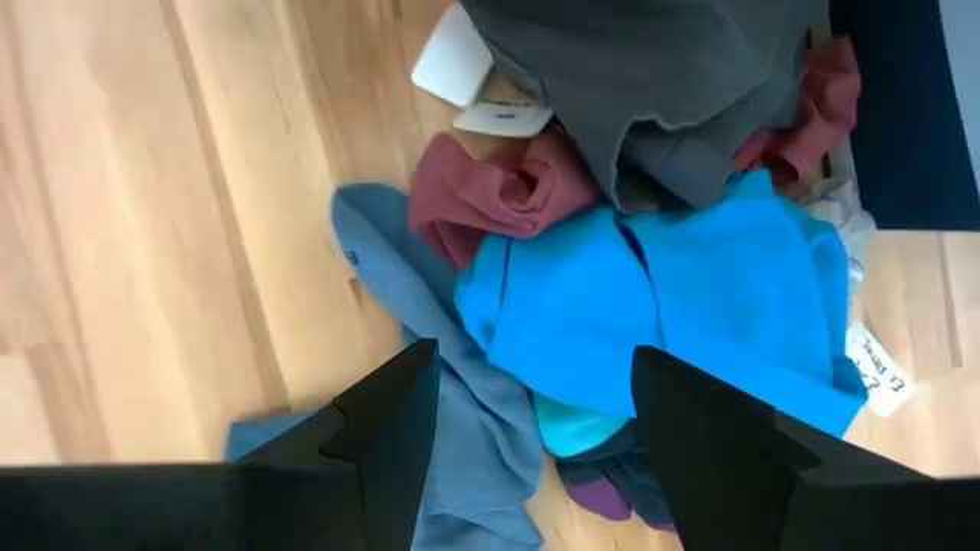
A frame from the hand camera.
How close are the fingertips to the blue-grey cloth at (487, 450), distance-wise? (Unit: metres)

0.161

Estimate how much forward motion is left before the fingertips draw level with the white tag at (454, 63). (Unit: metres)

0.192

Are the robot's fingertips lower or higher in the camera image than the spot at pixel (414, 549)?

higher

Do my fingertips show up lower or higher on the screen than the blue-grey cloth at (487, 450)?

higher

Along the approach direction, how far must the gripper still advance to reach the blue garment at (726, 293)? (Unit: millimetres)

110

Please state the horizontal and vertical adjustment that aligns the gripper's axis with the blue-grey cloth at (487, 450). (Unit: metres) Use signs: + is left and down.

+0.013, +0.116

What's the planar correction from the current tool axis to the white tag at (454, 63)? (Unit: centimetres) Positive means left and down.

+3.1, -7.0

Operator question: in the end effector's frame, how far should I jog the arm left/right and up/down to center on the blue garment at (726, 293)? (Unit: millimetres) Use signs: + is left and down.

-95, +28

